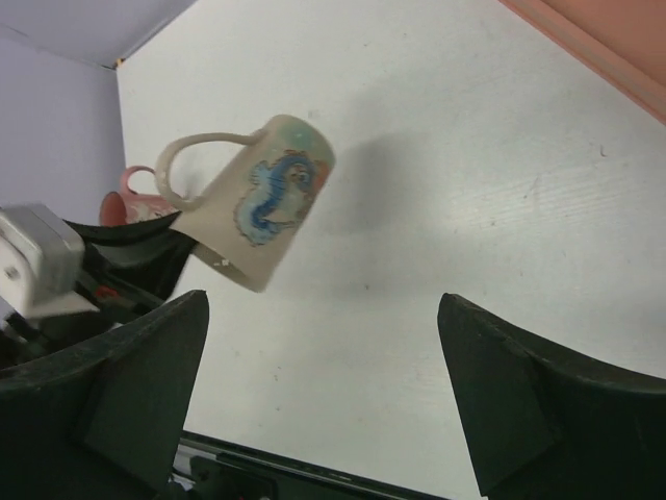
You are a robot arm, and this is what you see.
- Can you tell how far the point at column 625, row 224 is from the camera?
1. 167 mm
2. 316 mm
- 2
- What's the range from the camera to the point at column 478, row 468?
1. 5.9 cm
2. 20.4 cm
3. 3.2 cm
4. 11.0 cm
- 4
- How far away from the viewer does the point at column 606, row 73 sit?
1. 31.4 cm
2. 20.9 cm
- 1
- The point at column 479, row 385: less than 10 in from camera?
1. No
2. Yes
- 2
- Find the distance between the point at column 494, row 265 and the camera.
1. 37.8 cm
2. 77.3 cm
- 1
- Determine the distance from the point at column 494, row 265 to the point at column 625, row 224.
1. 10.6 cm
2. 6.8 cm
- 1
